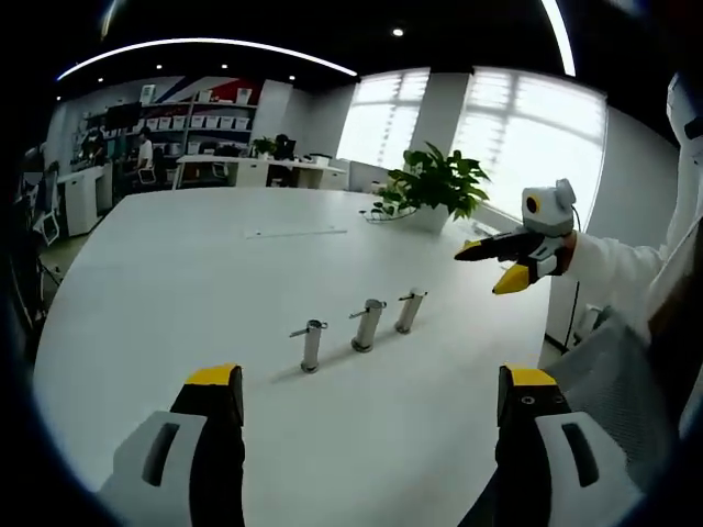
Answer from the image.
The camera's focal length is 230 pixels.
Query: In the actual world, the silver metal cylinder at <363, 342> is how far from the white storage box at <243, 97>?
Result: ~5.592 meters
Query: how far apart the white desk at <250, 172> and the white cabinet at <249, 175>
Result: approx 0.030 meters
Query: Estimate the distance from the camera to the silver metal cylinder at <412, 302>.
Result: Maybe 0.299 meters.
